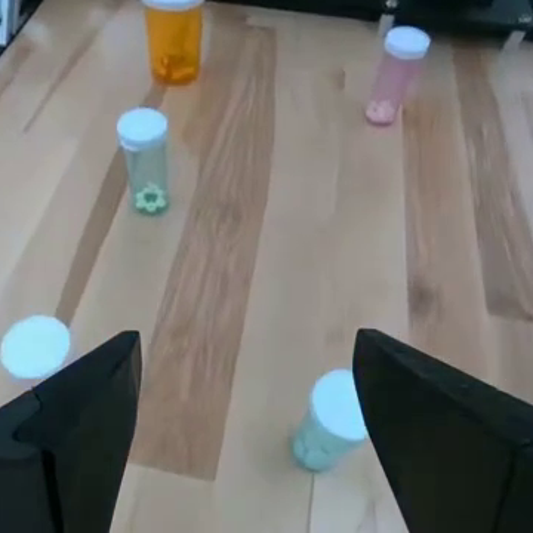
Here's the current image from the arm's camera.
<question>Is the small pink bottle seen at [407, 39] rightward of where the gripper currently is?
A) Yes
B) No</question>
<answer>A)</answer>
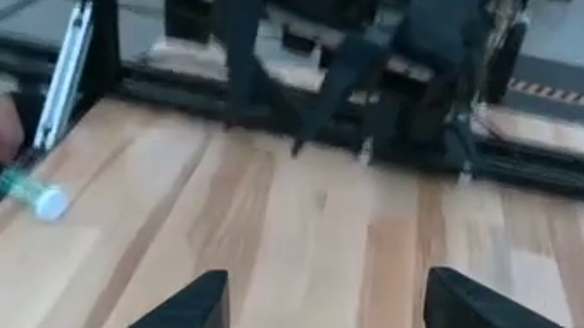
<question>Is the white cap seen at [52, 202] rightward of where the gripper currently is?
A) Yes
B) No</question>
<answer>B)</answer>
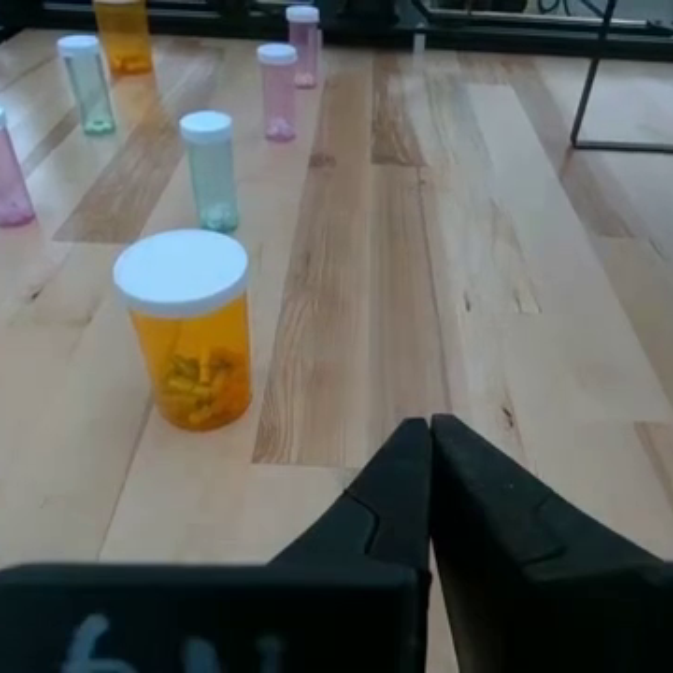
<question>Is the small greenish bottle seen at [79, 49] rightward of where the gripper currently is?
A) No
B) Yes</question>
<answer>A)</answer>
